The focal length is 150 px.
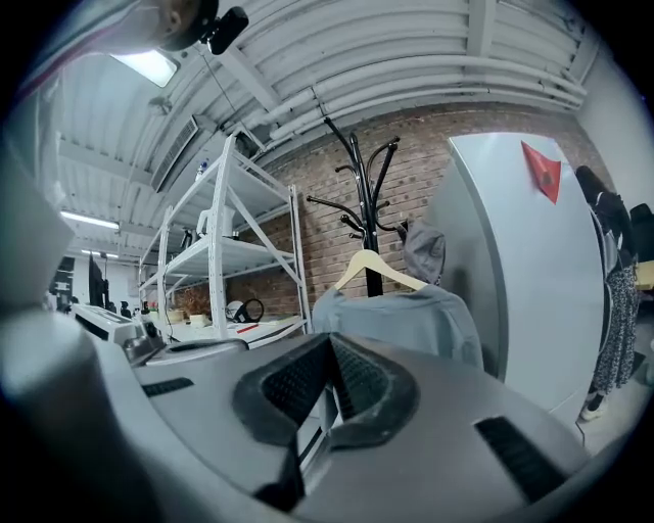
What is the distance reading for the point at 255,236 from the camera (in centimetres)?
136.0

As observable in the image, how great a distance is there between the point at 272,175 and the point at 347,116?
89.7cm

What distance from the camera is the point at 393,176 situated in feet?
3.102

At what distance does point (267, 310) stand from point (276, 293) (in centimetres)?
18.4

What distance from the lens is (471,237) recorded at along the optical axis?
0.352 meters

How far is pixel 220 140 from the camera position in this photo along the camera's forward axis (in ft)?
3.343

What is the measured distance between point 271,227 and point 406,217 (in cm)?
107.1

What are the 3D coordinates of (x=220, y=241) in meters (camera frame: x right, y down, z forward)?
(-0.415, -0.066, 0.522)

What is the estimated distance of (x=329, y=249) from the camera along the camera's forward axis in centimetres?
107.2

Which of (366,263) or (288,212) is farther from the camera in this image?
(288,212)

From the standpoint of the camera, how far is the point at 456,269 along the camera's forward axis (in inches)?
19.50

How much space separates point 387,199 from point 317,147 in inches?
32.77

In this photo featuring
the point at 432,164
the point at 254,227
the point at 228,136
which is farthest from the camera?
the point at 228,136

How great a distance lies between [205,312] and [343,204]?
6.224 ft

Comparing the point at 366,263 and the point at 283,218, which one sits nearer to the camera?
the point at 366,263

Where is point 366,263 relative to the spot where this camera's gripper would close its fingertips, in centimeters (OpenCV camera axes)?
(11.1, -4.1, 30.4)

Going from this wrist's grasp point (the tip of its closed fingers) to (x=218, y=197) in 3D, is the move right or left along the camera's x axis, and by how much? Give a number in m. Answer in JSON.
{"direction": "left", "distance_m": 0.447}

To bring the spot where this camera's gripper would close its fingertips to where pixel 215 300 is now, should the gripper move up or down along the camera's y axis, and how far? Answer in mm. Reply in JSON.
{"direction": "down", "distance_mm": 96}

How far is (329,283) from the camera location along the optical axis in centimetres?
104.7

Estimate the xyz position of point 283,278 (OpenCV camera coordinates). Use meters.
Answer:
(-0.357, 0.158, 1.203)

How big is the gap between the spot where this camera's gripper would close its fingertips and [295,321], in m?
0.895

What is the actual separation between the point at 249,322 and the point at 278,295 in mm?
378

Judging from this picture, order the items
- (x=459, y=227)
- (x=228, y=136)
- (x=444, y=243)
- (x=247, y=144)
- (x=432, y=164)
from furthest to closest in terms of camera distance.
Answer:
(x=247, y=144) → (x=228, y=136) → (x=432, y=164) → (x=459, y=227) → (x=444, y=243)

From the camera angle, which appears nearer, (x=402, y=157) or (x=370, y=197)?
(x=370, y=197)

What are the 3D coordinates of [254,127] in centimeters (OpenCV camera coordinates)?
(-62.9, -113.3, 101.4)

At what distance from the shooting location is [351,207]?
1042mm

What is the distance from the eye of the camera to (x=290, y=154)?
4.360ft
